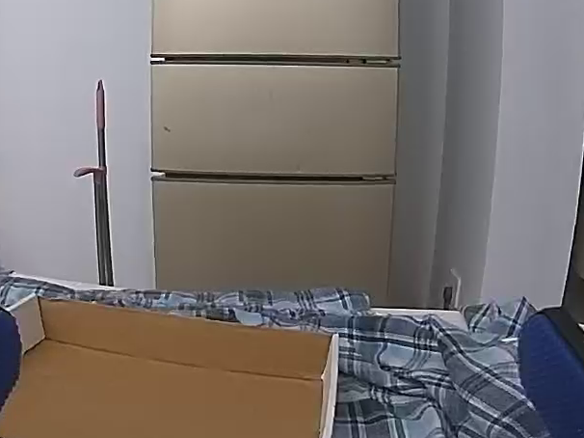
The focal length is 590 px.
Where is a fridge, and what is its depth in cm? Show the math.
Pixel: (275, 62)
Edge pixels: (154, 2), (397, 9)
Size in pixels = sqrt((397 - 154)**2 + (9 - 2)**2) = 243 px
True size ~ 50.7 cm
Distance = focal length * true size / size in pixels = 590 * 50.7 / 243 = 123.1 cm
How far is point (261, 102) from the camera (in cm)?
122.6
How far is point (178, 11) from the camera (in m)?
1.21
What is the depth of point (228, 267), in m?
1.27
